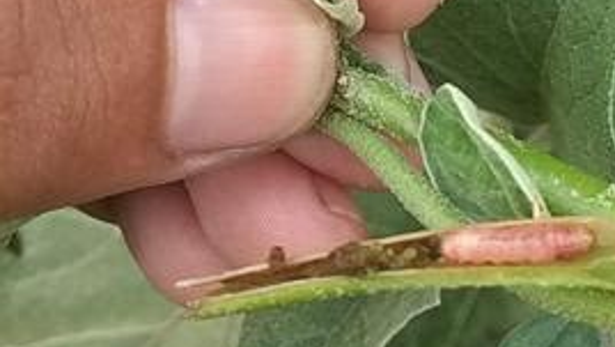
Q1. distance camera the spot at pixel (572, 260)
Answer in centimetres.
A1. 22

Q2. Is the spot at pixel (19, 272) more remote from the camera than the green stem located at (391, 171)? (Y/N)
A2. Y

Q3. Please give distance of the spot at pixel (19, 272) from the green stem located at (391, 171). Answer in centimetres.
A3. 17

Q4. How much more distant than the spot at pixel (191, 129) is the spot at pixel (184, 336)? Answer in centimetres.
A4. 13

